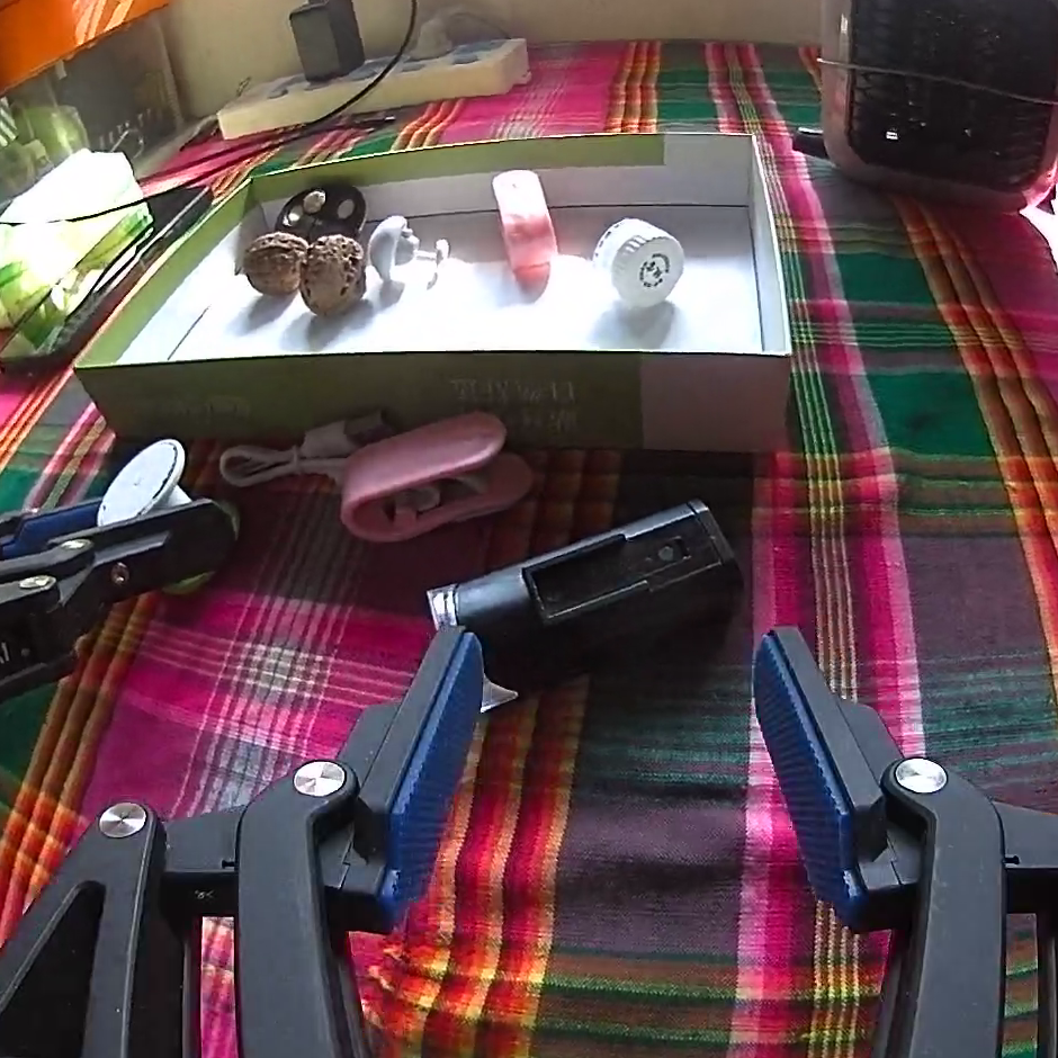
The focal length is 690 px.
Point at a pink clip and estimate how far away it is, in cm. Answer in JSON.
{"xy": [426, 478], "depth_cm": 16.5}
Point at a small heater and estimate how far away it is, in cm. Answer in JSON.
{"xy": [951, 32], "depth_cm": 22.2}
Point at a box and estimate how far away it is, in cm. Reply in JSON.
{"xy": [176, 377], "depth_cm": 19.0}
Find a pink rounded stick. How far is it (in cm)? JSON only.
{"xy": [526, 220], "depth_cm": 24.6}
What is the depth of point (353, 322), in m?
0.248
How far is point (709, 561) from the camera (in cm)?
14.8
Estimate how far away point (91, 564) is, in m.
0.122
